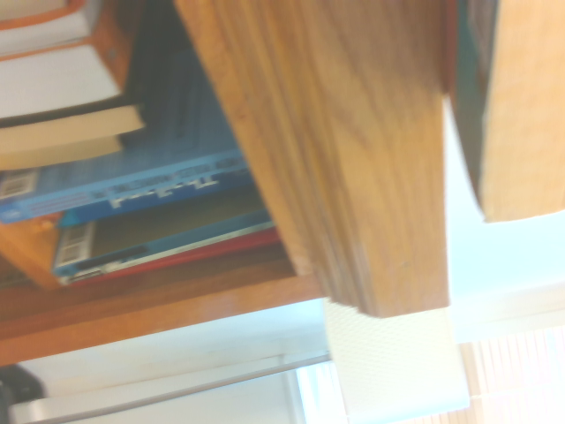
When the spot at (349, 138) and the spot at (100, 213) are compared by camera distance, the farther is the spot at (100, 213).
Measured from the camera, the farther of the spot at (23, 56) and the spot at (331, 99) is the spot at (23, 56).
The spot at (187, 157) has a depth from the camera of 37.9 cm.
